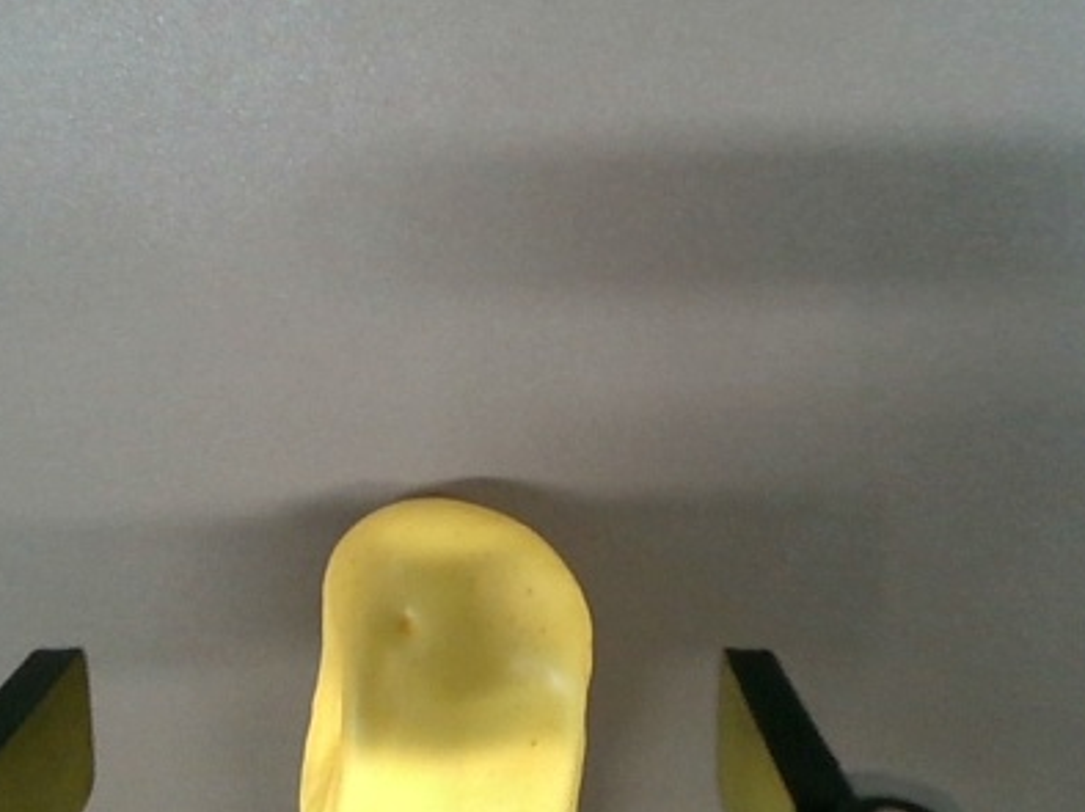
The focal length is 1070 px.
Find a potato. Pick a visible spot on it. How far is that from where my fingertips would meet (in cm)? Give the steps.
Where the fingertips would meet: at (407, 720), depth ≈ 16.4 cm
Potato: at (441, 728), depth ≈ 18.2 cm
Ahead = object depth - fingertip depth = 18.2 - 16.4 = 1.8 cm
Right of the fingertips ≈ 0.5 cm
Down from the fingertips ≈ 0.8 cm
Straight-line distance = √(ahead² + right² + down²) = √(1.8² + 0.5² + 0.8²) = 2.0 cm
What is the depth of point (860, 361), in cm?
21.2
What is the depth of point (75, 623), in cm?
23.2
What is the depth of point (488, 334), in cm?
21.6
